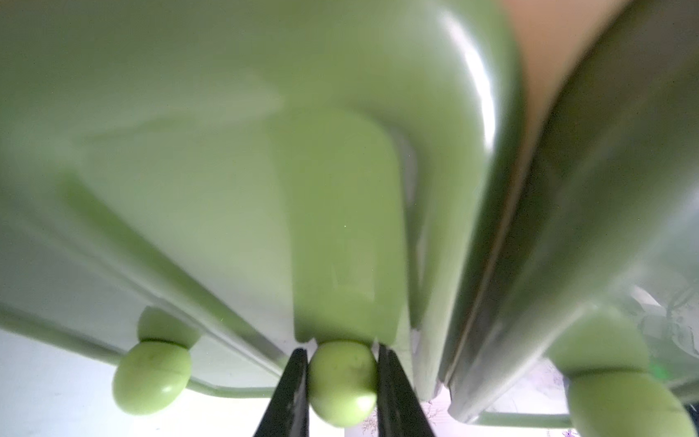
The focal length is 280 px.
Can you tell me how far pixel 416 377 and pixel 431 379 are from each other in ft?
0.036

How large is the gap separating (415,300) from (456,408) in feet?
0.322

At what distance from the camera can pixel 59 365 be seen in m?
0.110

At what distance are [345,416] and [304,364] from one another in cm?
1.8

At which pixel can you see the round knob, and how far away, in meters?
[341,386], 0.083 meters

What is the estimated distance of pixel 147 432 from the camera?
146 millimetres

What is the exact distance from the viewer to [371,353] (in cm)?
9.4

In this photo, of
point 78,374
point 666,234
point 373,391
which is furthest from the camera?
point 78,374

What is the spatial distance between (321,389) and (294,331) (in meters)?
0.021

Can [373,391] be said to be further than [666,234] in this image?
Yes

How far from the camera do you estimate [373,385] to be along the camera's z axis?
87 mm

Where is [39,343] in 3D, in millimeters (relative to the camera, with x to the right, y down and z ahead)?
(-112, 42, 104)

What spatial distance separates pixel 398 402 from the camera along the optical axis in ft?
0.242

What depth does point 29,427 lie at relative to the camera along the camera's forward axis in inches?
4.00

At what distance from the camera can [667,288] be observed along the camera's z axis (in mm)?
61

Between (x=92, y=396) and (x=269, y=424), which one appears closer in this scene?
(x=269, y=424)

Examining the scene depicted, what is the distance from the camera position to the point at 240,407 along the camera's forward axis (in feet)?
0.732

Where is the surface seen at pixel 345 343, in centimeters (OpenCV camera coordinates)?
(-0.1, 3.8, 9.3)
